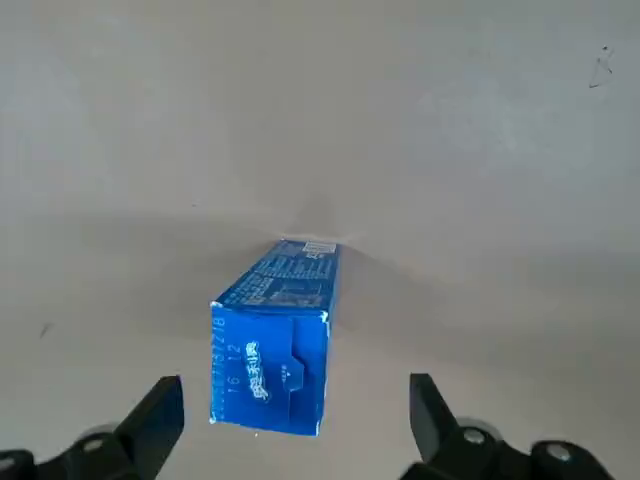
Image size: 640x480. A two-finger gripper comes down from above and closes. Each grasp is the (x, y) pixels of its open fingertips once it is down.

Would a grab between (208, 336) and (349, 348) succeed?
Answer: Yes

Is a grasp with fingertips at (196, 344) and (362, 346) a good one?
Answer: Yes

